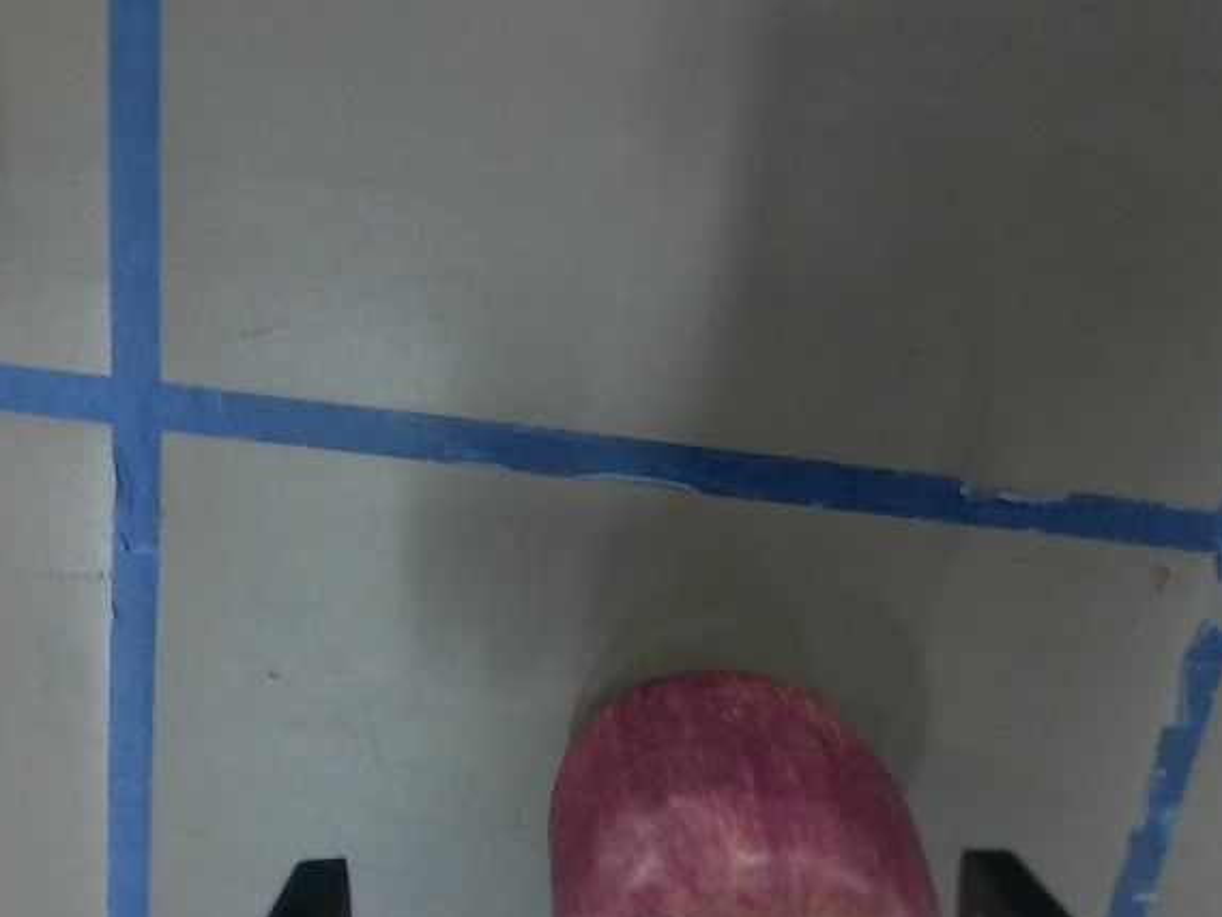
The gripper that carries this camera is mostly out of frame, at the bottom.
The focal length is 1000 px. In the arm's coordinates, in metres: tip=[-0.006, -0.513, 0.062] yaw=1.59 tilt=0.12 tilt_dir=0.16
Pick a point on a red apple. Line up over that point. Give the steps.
Red apple: at (744, 885)
Going straight down, the gripper lands at: (639, 822)
Gap right in the image ~ 0.017 m
Gap up in the image ~ -0.006 m
Image right, in the arm's axes = (cos(yaw), sin(yaw)) = (cos(1.59), sin(1.59)) = (-0.019, 1.000)
Image up, in the arm's axes = (-sin(yaw), cos(yaw)) = (-1.000, -0.019)
Move = gap right * image right + gap up * image up = 0.017 * (-0.019, 1.000) + (-0.006) * (-1.000, -0.019) = (0.006, 0.017) m
Target = tip + move = (-0.006, -0.513) + (0.006, 0.017) = (0.000, -0.496) m
Distance to move = sqrt(0.006**2 + 0.017**2) = 0.018 m
Already lined up (within 0.02 m)? 0.018 < 0.02, so yes
